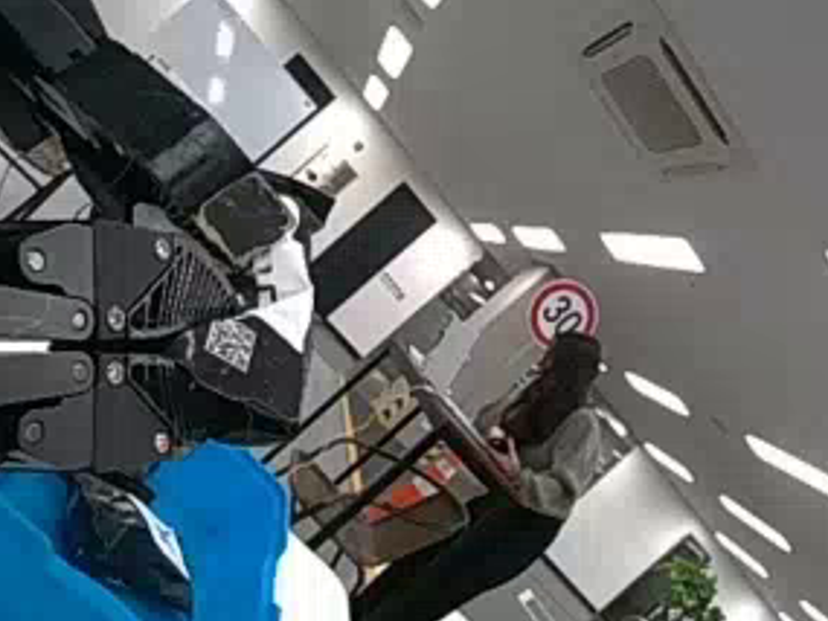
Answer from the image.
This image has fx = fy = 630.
Input: what length is the black package
Don't use digits.
Output: Nine centimetres
Input: In the real world, how wide is the black package? Don't use digits.
Output: Six centimetres
Input: How far back from the lens is the black package? Don't use digits.
Output: Forty-four centimetres
